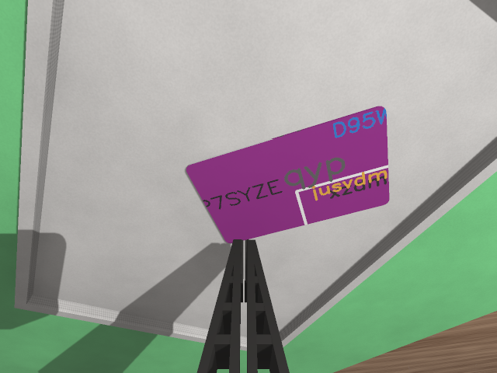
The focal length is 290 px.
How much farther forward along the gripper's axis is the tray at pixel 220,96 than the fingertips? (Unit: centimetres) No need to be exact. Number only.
1

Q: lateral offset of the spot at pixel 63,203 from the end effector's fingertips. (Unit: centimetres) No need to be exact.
left by 9

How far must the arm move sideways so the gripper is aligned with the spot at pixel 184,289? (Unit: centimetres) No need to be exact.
left by 4

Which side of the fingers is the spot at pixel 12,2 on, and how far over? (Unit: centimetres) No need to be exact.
left by 7

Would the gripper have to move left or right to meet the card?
right

